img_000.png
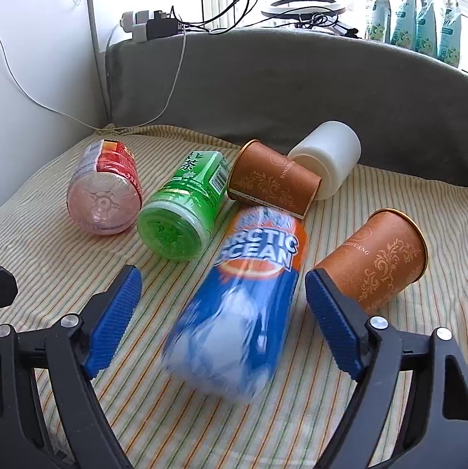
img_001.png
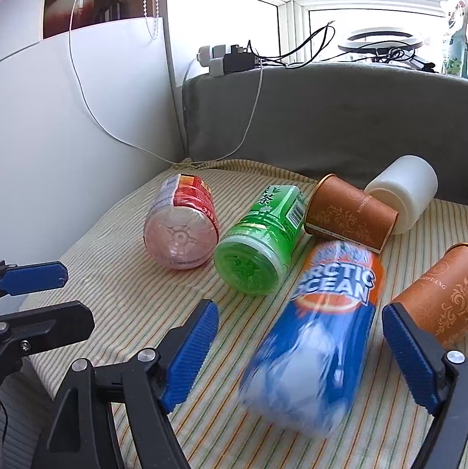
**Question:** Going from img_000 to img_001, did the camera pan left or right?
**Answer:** left

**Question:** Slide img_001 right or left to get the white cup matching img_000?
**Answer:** left

